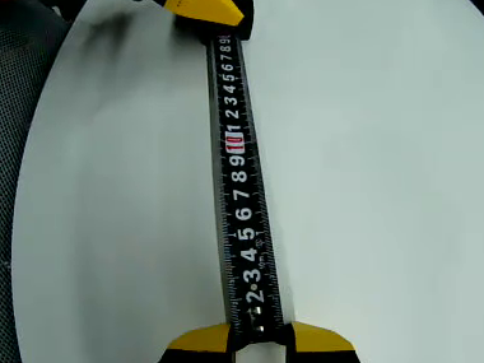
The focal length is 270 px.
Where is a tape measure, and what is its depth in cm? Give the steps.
Pixel: (246, 241)
Edges: (215, 193), (262, 187)
Size in the image = sqrt((262 - 215)**2 + (193 - 187)**2) = 47 px
Actual size ~ 2.2 cm
Distance = focal length * actual size / size in the image = 270 * 2.2 / 47 = 12.6 cm
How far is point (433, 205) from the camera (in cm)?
14.3
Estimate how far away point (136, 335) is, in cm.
12.1
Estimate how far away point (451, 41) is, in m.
0.20
